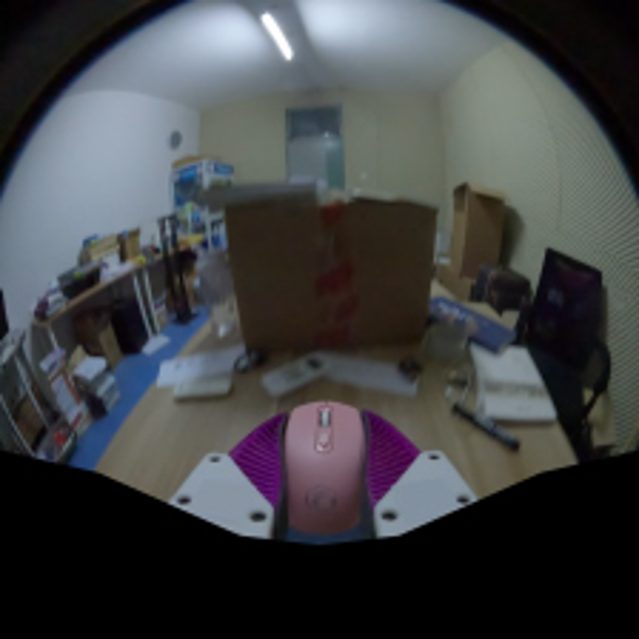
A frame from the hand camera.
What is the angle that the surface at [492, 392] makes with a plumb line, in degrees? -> Around 89 deg
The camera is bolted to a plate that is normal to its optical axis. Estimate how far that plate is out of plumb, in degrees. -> Around 27 deg
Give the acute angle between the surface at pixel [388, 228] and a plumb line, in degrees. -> Around 2 deg
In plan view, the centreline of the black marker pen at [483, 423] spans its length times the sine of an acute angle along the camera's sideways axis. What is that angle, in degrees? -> Around 32 deg
